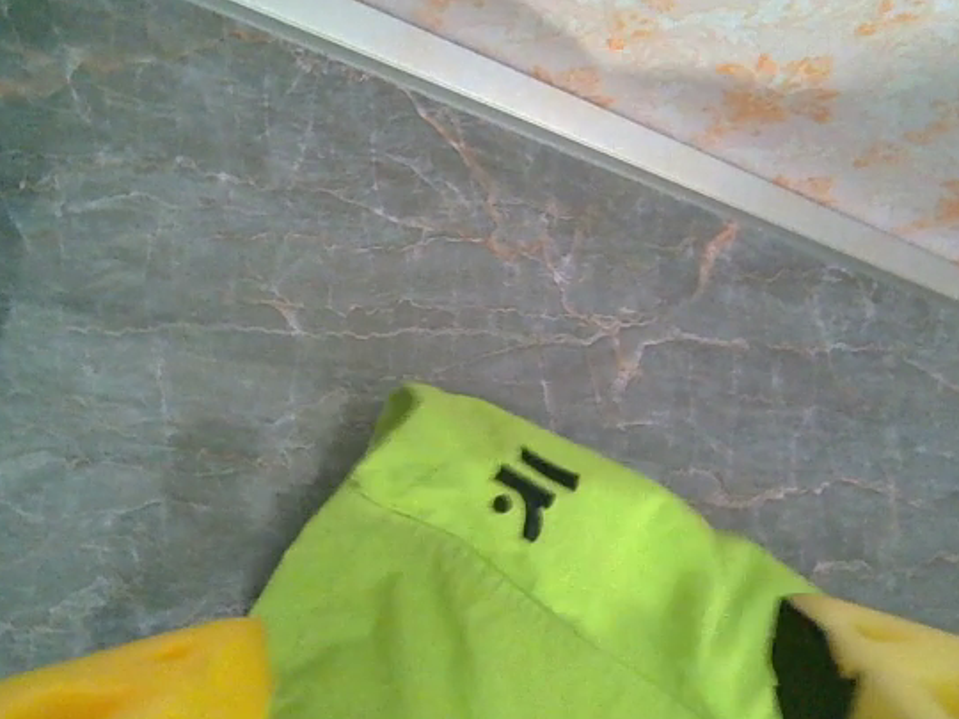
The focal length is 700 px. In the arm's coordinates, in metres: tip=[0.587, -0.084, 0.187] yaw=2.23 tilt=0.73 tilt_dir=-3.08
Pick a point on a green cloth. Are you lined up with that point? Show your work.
Green cloth: at (459, 657)
Spot straight below the gripper: (314, 538)
Offset right in the image: about 0.047 m
Offset up in the image: about -0.041 m
Image right, in the arm's axes = (cos(yaw), sin(yaw)) = (cos(2.23), sin(2.23)) = (-0.612, 0.790)
Image up, in the arm's axes = (-sin(yaw), cos(yaw)) = (-0.790, -0.612)
Move = offset right * image right + offset up * image up = 0.047 * (-0.612, 0.790) + (-0.041) * (-0.790, -0.612) = (0.004, 0.062) m
New position = tip + move = (0.587, -0.084) + (0.004, 0.062) = (0.591, -0.022) m
Distance to move = sqrt(0.004^2 + 0.062^2) = 0.062 m
Lined up (within 0.02 m)? 0.062 >= 0.02, so no
